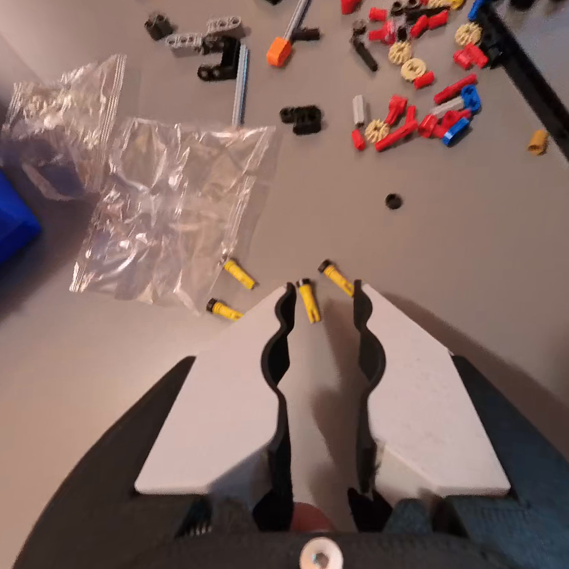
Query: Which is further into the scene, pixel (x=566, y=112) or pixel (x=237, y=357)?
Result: pixel (x=566, y=112)
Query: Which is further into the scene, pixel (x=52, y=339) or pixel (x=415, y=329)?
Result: pixel (x=52, y=339)
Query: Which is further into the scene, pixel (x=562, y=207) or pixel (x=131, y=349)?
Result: pixel (x=131, y=349)
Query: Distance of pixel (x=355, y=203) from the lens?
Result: about 186 mm
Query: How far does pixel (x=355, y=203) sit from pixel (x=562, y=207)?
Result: about 101 mm
